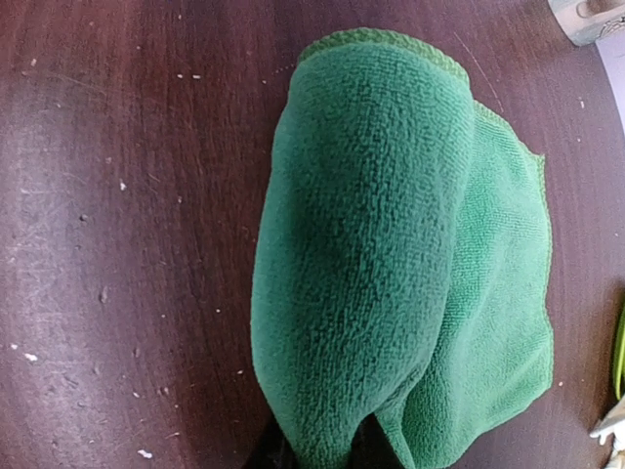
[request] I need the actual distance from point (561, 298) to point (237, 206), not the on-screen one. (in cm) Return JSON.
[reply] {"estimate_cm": 21.6}
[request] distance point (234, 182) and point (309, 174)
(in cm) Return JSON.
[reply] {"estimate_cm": 4.2}
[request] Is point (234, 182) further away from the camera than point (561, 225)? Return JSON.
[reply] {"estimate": false}
